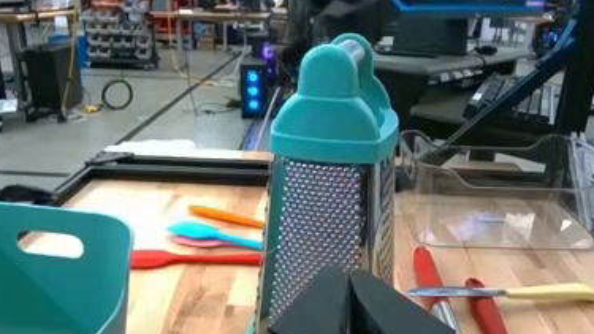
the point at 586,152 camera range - 68.2 centimeters
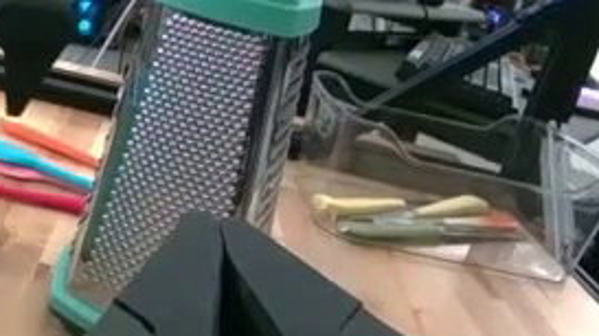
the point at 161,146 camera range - 32.9 centimeters
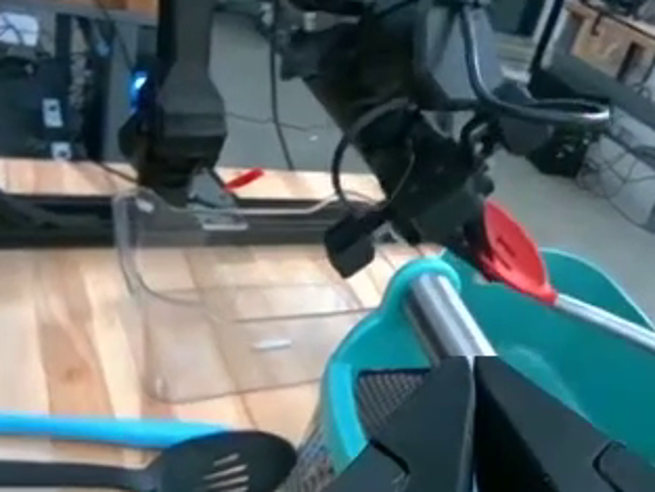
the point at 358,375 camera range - 31.4 centimeters
